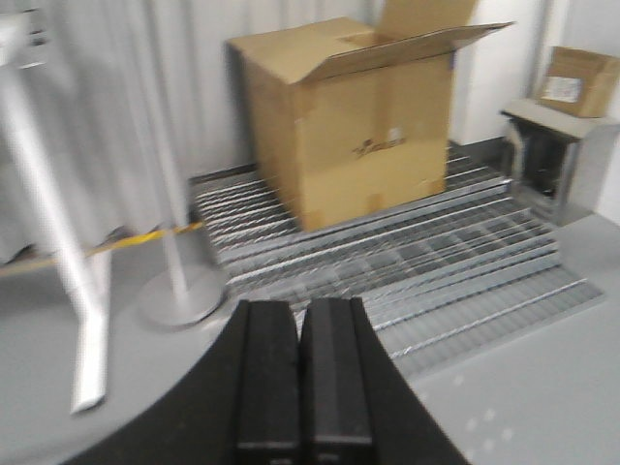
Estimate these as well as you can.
Depth to pixel (x=404, y=282), please. (in feet)
Answer: 4.2 feet
If I'm looking through this camera, how far away is pixel (x=68, y=154)? (in feet)
Answer: 5.2 feet
What depth does the camera see pixel (x=494, y=235) at? (in feet)
Answer: 4.7 feet
Give the depth of pixel (x=329, y=157) relative to the camera. (in feet)
Answer: 4.2 feet
Determine whether pixel (x=392, y=247) is located at a distance greater than 2 feet from the camera.
Answer: yes
Pixel (x=392, y=247) and pixel (x=68, y=154): distance? (in feet)
Answer: 3.6 feet
For this image, determine the depth of pixel (x=20, y=323). (in feet)
Answer: 4.7 feet
